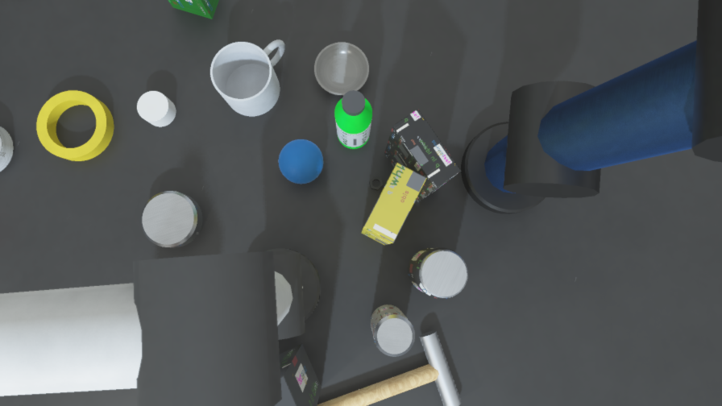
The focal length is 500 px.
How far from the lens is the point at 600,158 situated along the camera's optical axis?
493 millimetres

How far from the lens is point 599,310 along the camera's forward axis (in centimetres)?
77.7

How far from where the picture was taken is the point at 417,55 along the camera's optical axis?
814 millimetres

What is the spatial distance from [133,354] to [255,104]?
0.501m

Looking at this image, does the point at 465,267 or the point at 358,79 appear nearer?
the point at 465,267

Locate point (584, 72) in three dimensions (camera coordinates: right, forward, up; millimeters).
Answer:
(364, 816, 212)

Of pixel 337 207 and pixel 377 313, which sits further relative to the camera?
pixel 337 207

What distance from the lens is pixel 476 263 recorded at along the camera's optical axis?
78.2 centimetres

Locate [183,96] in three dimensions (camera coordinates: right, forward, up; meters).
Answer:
(-0.285, 0.802, 0.171)

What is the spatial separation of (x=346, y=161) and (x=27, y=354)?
539 millimetres

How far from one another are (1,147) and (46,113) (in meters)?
0.082

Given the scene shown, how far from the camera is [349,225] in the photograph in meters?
0.785

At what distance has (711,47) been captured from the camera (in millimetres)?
335

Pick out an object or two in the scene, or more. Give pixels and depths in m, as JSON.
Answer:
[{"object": "mug", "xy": [247, 76], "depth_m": 0.803}, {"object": "box", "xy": [421, 152], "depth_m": 0.620}, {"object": "jar", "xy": [437, 272], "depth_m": 0.649}]

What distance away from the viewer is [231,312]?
304mm

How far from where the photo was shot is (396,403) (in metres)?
0.759

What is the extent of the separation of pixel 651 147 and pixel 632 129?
23 mm

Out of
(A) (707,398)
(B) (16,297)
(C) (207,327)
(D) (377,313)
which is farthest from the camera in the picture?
(A) (707,398)
